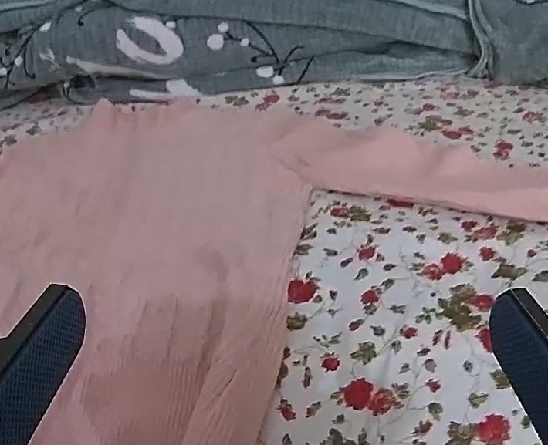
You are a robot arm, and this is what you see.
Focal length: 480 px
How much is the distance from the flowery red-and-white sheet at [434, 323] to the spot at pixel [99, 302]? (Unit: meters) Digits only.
0.230
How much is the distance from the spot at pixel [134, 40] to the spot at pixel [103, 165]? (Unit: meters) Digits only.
0.205
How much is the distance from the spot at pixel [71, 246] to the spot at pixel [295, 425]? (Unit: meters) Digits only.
0.240
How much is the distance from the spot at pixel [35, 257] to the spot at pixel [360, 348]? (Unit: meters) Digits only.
0.274
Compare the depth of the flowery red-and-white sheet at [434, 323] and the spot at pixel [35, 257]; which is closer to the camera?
flowery red-and-white sheet at [434, 323]
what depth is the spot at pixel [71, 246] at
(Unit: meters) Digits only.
0.381
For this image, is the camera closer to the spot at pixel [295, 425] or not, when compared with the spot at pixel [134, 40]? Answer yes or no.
Yes
